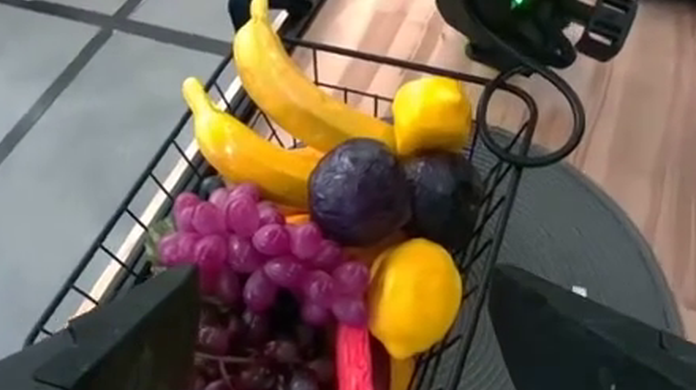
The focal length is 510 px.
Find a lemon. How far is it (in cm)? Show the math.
Pixel: (413, 297)
Endpoints: (415, 239), (415, 354)
Size in the image = 354 − 239 = 115 px
Real size ≈ 6.2 cm
Distance = focal length × real size / size in the image = 510 × 6.2 / 115 = 27.5 cm
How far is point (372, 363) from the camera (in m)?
0.268
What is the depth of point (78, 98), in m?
1.824
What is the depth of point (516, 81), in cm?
48.2
